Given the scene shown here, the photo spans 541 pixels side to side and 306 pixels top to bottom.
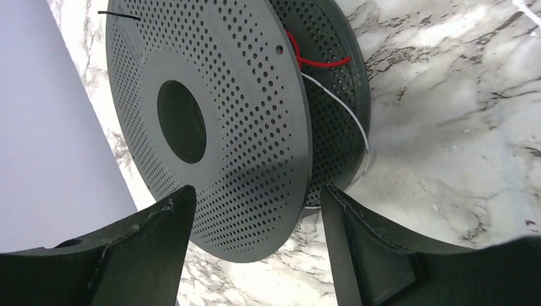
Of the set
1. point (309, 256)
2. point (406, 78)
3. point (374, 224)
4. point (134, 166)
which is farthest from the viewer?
point (134, 166)

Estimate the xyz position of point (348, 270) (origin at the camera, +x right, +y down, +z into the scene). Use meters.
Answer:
(0.027, 0.041, 0.098)

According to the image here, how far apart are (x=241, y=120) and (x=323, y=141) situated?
0.070 m

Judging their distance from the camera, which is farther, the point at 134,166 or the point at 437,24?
the point at 134,166

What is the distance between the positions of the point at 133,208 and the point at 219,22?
0.495 m

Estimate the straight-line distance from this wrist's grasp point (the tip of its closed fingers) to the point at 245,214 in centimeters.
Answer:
2.0

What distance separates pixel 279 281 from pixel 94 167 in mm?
412

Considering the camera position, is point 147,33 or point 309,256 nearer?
point 147,33

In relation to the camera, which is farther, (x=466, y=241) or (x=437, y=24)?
(x=466, y=241)

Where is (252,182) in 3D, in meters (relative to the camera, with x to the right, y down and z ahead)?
(-0.011, 0.014, 0.147)

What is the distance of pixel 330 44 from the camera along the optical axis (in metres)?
0.160

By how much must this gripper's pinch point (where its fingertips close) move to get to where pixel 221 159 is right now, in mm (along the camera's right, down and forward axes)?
(-22, -17, 9)

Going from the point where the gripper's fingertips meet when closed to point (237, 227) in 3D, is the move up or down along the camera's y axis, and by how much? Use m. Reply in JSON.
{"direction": "down", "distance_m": 0.025}

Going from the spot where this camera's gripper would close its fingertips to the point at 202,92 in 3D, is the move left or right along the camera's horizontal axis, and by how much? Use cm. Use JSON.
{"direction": "left", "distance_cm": 3.1}

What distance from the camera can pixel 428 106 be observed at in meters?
0.142

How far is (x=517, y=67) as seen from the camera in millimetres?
116

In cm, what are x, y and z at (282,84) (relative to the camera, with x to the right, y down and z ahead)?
(0.4, -2.9, 11.3)

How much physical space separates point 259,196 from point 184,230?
4.1 centimetres

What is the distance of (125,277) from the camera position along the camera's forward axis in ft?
0.242

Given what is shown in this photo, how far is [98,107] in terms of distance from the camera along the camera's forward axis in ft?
1.493

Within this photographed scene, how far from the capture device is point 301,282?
25.6 centimetres

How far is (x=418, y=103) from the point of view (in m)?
0.145

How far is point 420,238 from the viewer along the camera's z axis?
0.078 meters

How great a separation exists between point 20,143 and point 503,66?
59.6 cm

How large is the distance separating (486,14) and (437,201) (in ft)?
0.308

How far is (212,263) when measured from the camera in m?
0.364

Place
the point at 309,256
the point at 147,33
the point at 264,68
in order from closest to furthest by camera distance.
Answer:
the point at 264,68, the point at 147,33, the point at 309,256
